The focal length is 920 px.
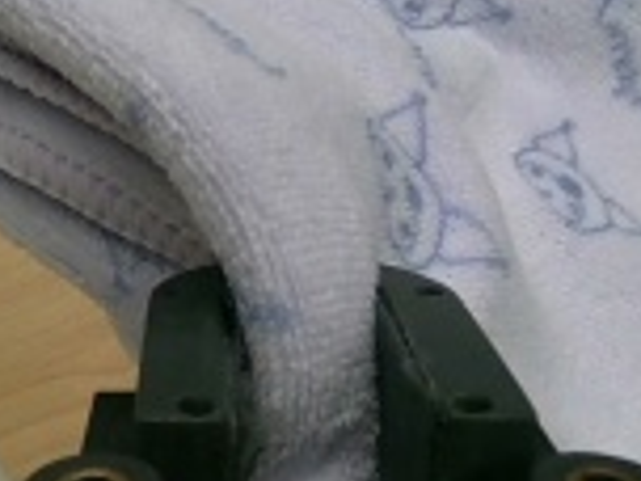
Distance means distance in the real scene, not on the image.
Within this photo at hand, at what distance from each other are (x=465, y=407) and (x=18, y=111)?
0.228ft

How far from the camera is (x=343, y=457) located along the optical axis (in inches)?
3.75

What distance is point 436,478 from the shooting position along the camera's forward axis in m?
0.078

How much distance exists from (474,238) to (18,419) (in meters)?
0.197

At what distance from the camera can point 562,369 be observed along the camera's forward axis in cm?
13.7

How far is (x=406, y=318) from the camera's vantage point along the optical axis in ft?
0.304

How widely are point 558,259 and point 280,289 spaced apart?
72mm

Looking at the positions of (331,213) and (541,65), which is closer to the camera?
(331,213)

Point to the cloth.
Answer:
[487, 103]

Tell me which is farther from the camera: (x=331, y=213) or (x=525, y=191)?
(x=525, y=191)

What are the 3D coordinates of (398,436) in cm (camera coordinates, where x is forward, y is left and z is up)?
(8.8, -0.7, -1.9)

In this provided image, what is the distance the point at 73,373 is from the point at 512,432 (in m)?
0.240

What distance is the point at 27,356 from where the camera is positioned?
29.5 centimetres

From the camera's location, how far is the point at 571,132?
17.0 centimetres

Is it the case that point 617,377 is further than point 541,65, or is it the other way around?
point 541,65

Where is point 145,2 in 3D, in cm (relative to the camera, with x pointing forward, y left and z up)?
(9.9, 1.9, 2.6)

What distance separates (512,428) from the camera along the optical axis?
0.077m

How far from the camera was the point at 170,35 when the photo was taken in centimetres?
9.7
